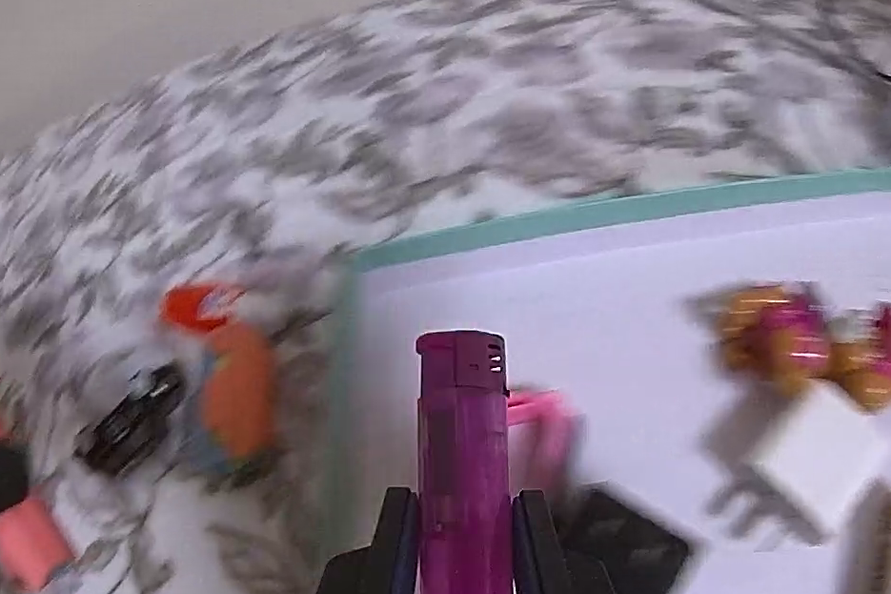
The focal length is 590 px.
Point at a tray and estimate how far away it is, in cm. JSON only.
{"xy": [592, 293], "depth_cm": 24.7}
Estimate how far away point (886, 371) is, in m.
0.166
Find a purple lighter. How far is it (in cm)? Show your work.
Location: (465, 464)
Edge pixels: (422, 513), (509, 512)
Size in pixels = sqrt((509 - 422)**2 + (513 - 512)**2) = 87 px
Physical size ~ 1.7 cm
Distance = focal length * physical size / size in pixels = 590 * 1.7 / 87 = 11.5 cm
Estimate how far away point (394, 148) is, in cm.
32.5
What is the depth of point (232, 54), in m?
0.453
